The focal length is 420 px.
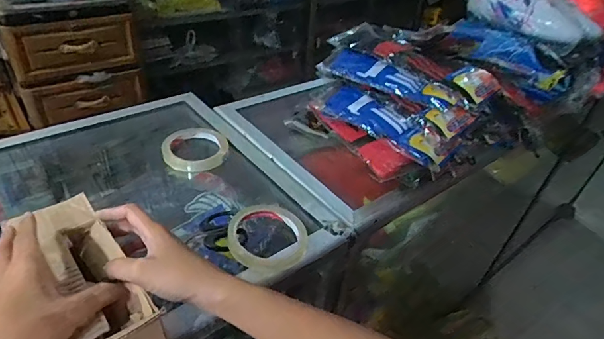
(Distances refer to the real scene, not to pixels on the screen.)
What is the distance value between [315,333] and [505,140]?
0.593m

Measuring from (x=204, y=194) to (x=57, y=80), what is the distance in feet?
3.922

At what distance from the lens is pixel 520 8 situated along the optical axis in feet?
2.768

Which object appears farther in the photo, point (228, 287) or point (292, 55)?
point (292, 55)

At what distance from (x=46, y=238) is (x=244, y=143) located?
13.53 inches

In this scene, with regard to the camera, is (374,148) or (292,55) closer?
(374,148)

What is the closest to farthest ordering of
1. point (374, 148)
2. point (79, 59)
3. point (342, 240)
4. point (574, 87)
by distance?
point (342, 240) < point (374, 148) < point (574, 87) < point (79, 59)

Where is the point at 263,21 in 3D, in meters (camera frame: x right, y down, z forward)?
(-0.205, -0.782, 2.200)

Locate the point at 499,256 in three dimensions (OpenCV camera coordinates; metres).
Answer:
(1.006, 0.443, 2.121)

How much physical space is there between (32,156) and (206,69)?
33.54 inches

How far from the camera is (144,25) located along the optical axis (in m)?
1.800

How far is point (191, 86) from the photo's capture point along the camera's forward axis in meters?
2.069

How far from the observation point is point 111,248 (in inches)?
15.34

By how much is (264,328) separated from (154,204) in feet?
5.735

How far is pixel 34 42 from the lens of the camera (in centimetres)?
139.2

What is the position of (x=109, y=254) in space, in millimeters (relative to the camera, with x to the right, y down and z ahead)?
(-179, 79, 388)

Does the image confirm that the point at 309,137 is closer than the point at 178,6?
Yes

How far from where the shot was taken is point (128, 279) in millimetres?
349

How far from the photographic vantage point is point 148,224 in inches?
15.26

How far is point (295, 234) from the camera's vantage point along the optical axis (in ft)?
1.707

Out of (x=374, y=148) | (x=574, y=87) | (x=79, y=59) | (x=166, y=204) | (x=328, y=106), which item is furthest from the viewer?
(x=166, y=204)

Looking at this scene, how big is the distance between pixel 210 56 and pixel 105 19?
619 millimetres

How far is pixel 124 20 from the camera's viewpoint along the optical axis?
153.3 centimetres
